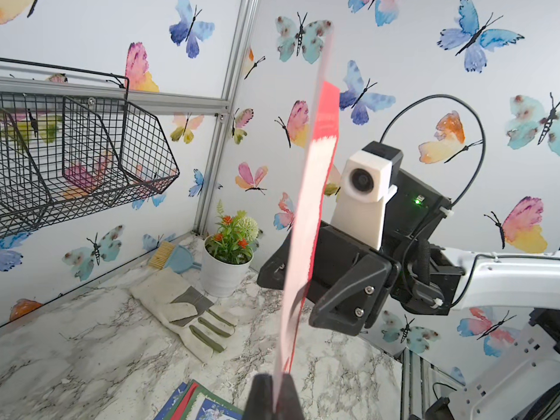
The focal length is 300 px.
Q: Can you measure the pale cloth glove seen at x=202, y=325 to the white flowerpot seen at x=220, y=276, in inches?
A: About 4.5 in apart.
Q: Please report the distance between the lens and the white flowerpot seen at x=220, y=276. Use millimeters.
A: Roughly 720 mm.
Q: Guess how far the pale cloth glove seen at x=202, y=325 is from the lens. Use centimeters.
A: Its depth is about 66.4 cm.
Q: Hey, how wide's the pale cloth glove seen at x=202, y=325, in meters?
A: About 0.114 m.
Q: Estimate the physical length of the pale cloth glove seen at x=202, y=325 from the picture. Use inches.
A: Maybe 10.0 in.
